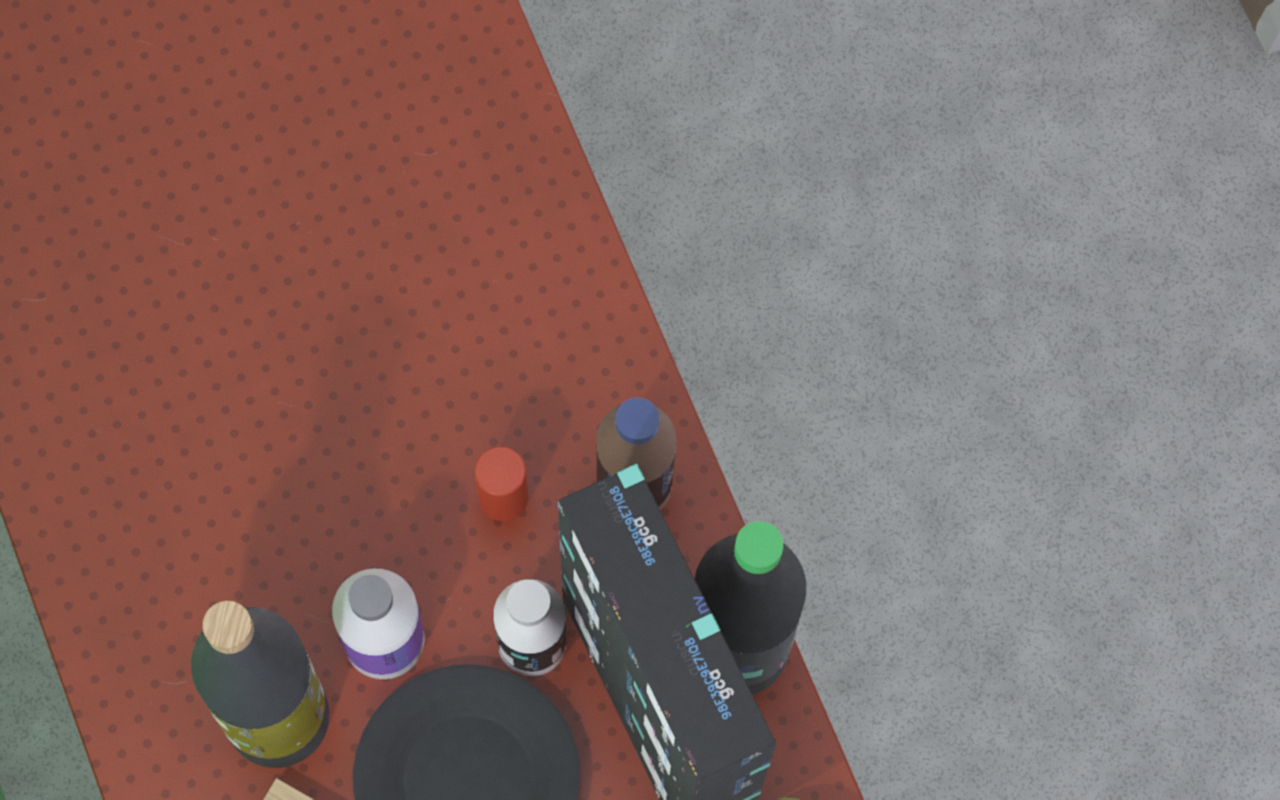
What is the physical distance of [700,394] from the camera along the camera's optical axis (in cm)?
317.3

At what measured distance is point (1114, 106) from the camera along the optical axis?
3281mm

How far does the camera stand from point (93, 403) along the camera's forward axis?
216.9 centimetres

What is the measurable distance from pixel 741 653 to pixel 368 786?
0.991ft

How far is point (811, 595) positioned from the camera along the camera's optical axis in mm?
3108

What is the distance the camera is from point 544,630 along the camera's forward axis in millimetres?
2015

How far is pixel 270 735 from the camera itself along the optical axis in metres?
1.974

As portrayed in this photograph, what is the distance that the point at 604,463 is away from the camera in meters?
2.044

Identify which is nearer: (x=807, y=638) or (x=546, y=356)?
(x=546, y=356)

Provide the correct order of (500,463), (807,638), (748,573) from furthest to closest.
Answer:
1. (807,638)
2. (500,463)
3. (748,573)

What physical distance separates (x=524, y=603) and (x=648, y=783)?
188 millimetres

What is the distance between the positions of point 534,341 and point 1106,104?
128.4cm

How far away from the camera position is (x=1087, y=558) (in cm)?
312.4

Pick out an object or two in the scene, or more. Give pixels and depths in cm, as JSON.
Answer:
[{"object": "cylinder", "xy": [501, 483], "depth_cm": 207.9}]

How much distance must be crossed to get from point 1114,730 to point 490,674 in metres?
1.160

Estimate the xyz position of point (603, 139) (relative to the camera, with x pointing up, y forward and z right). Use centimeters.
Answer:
(29.3, 326.0, -4.1)

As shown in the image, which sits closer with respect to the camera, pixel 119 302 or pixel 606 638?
pixel 606 638

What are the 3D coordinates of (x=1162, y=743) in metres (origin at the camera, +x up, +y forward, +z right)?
(-0.364, 3.066, 0.553)
